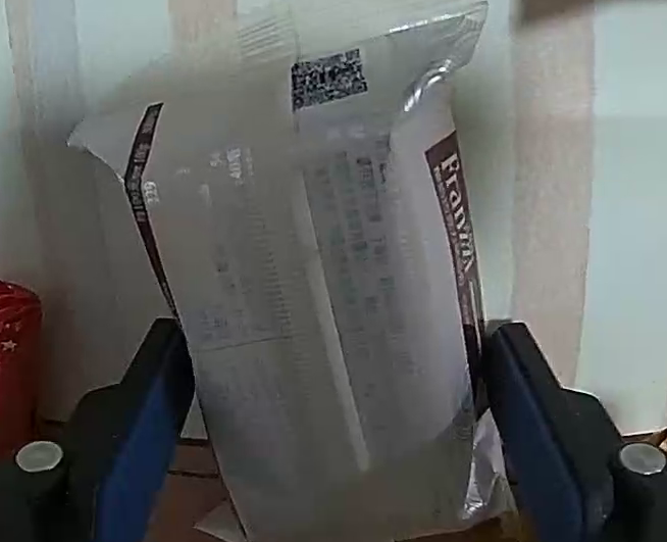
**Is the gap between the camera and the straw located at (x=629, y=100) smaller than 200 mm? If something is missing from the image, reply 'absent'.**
absent

